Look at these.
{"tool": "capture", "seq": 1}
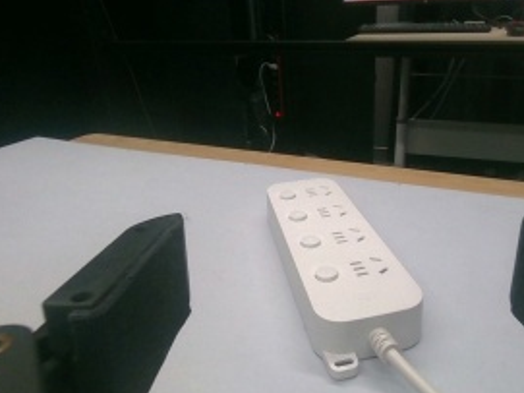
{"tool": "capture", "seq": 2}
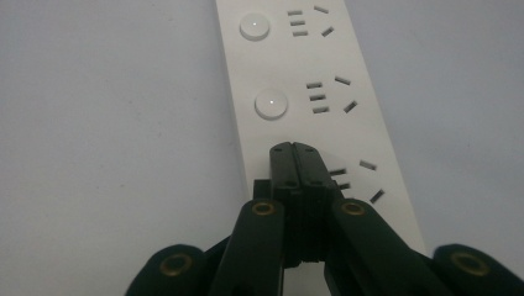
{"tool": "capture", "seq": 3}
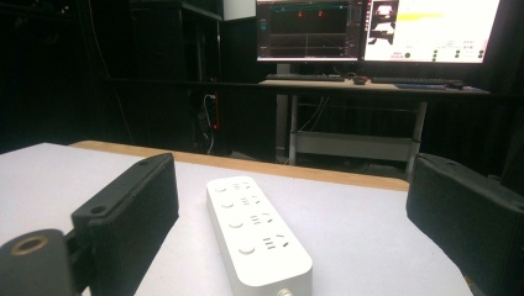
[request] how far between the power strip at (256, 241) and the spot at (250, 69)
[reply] 81.7 inches
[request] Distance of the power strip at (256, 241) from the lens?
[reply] 10.4 inches
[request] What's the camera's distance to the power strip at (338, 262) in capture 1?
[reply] 11.0 inches
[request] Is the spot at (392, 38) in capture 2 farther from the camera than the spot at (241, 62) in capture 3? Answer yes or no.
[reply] No
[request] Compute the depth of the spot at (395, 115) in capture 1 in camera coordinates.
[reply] 83.1 inches
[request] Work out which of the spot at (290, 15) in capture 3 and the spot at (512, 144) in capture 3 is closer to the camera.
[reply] The spot at (512, 144) in capture 3
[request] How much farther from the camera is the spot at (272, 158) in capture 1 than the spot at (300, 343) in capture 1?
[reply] 14.3 inches
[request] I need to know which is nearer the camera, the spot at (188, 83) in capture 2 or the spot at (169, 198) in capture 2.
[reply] The spot at (169, 198) in capture 2
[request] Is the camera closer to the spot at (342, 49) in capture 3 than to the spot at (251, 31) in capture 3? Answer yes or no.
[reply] Yes
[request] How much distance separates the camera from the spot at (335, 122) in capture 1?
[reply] 91.8 inches
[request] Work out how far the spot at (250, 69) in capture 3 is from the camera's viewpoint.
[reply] 86.7 inches
